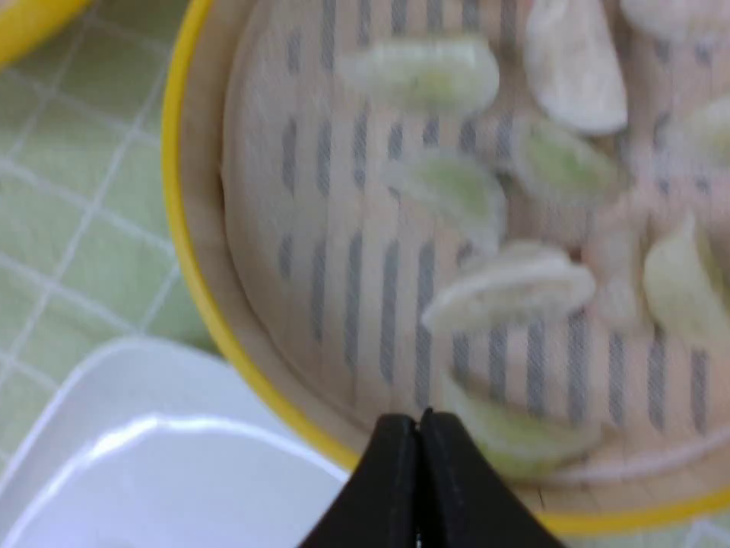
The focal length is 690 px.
**Distance of the point at (474, 156) from the lens (centimetres)?**
24.8

**Distance of the point at (23, 406) from the lens (centimetres)?**
30.6

**Distance of the point at (467, 74) from the lens (centimetres)?**
23.8

**Distance of the point at (91, 349) from the lens (centimetres)?**
30.3

**Distance of the point at (404, 189) from the lens (centimetres)?**
25.3

**Distance of the point at (372, 218) from the lens (centimetres)?**
25.3

**depth of the point at (273, 487)
Report lengths in centimetres.**
27.9

**How far is the point at (91, 349) to the point at (273, 487) (centimetres)?**
10.0

